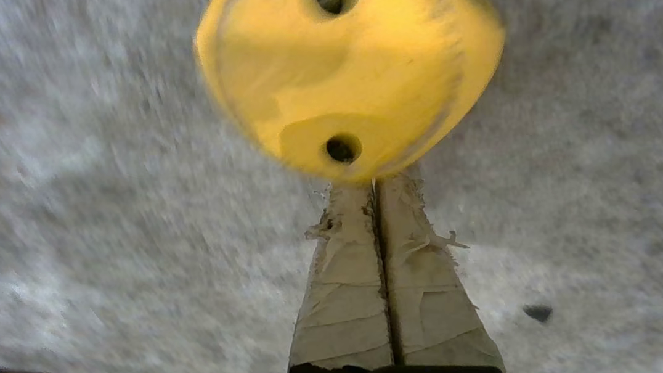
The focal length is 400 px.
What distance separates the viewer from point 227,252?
0.639 ft

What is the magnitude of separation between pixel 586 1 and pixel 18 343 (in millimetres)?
379

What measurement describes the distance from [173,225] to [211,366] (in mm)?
127

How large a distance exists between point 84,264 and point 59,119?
0.302 feet

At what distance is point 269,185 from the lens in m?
0.167

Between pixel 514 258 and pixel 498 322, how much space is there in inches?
1.82

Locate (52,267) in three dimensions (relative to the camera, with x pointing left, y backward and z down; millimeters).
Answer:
(157, -222, 46)

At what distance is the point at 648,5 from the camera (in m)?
0.112

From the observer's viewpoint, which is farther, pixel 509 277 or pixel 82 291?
pixel 82 291

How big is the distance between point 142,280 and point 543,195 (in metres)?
0.205

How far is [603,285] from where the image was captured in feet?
0.571

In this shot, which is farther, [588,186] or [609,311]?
[609,311]

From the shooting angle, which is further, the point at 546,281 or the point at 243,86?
the point at 546,281

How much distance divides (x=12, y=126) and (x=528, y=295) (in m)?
0.241

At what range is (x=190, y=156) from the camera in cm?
16.4

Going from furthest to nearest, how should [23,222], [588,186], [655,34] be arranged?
[23,222], [588,186], [655,34]

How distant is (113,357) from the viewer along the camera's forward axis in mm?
275

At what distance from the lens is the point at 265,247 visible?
0.621ft

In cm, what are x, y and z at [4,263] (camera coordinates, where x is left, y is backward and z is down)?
(18.7, -22.6, 4.4)

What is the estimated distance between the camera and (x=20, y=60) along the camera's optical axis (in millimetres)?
149

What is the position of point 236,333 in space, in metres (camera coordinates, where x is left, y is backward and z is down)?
(0.057, -0.236, 0.089)

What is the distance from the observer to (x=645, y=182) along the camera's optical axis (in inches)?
5.62

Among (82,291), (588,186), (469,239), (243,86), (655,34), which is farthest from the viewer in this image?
(82,291)
